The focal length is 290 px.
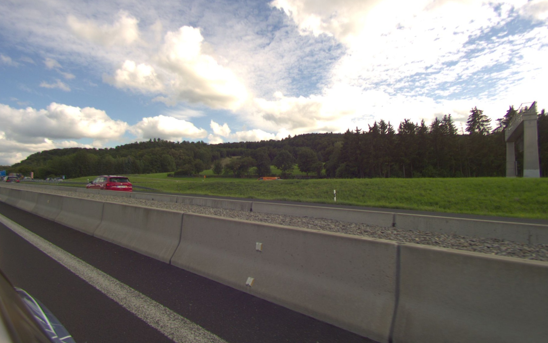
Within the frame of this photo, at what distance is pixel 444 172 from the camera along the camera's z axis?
72.0 meters

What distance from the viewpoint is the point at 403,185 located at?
944 inches

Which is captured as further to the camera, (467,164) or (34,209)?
(467,164)

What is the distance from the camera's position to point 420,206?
16795 millimetres

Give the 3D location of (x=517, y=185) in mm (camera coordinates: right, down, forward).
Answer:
(16695, 941, 19972)

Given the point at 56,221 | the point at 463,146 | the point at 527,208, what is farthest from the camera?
the point at 463,146

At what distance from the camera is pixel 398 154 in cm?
7446

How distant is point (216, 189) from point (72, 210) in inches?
1059

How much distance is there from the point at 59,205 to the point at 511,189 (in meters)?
24.6

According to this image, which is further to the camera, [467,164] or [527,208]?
[467,164]

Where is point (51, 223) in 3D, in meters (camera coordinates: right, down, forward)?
(-7.03, 1.59, 8.94)

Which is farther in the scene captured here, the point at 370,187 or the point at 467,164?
the point at 467,164

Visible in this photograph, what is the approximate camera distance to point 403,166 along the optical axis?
3093 inches

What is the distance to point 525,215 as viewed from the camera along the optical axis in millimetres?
14341

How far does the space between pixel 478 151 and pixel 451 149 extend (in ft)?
23.2

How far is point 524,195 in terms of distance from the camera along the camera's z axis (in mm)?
17872

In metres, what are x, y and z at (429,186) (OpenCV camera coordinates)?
(12.28, 1.14, 22.81)

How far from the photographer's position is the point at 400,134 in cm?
7547

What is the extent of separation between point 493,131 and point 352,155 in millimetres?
37315

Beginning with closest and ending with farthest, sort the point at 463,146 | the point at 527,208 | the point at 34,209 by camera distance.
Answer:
1. the point at 34,209
2. the point at 527,208
3. the point at 463,146

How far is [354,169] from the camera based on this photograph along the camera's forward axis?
2881 inches

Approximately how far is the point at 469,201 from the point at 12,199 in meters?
26.3

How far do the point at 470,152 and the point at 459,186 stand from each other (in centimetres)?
6384
